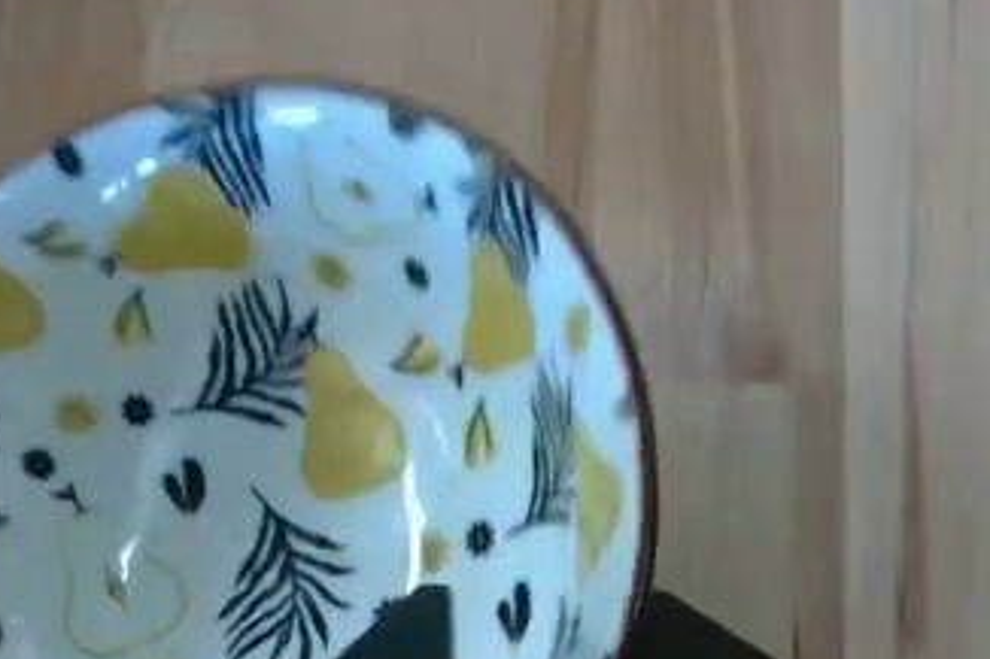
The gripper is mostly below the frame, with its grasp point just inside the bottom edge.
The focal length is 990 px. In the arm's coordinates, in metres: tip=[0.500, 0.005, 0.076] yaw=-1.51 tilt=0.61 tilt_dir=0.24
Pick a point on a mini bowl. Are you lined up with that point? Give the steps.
Mini bowl: at (189, 493)
Going straight down, the gripper lands at: (558, 642)
Error right in the picture ≈ -0.047 m
Error up in the picture ≈ 0.020 m
Picture right, in the arm's axes = (cos(yaw), sin(yaw)) = (cos(-1.51), sin(-1.51)) = (0.061, -0.998)
Picture up, in the arm's axes = (-sin(yaw), cos(yaw)) = (0.998, 0.061)
Move = error right · picture right + error up · picture up = -0.047 · (0.061, -0.998) + 0.020 · (0.998, 0.061) = (0.017, 0.048) m
New position = tip + move = (0.500, 0.005) + (0.017, 0.048) = (0.517, 0.053) m
Distance to move = √(0.017² + 0.048²) = 0.051 m
Lined up (within 0.02 m)? 0.051 ≥ 0.02, so no
